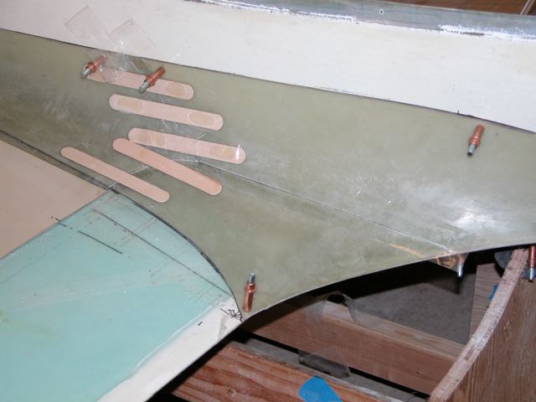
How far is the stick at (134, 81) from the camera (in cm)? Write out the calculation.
Opposite edges: (93, 73), (194, 94)
Physical size: about 11.7 cm
Size in pixels = sqrt((194 - 93)^2 + (94 - 73)^2) = 103 px
Focal length: about 1280 px
Distance from the camera = focal length * physical size / size in pixels = 1280 * 11.7 / 103 = 145.4 cm
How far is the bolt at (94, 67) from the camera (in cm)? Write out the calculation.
Opposite edges: (80, 73), (106, 58)
Physical size: about 3.3 cm
Size in pixels = sqrt((106 - 80)^2 + (73 - 58)^2) = 30 px
Distance from the camera = focal length * physical size / size in pixels = 1280 * 3.3 / 30 = 140.8 cm
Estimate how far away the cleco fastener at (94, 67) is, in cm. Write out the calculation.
Opposite edges: (80, 73), (106, 58)
Physical size: about 3.3 cm
Size in pixels = sqrt((106 - 80)^2 + (73 - 58)^2) = 30 px
Distance from the camera = focal length * physical size / size in pixels = 1280 * 3.3 / 30 = 140.8 cm
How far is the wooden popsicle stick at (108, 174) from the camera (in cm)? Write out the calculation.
Opposite edges: (61, 149), (168, 199)
Physical size: about 13.2 cm
Size in pixels = sqrt((168 - 61)^2 + (199 - 149)^2) = 118 px
Distance from the camera = focal length * physical size / size in pixels = 1280 * 13.2 / 118 = 143.2 cm
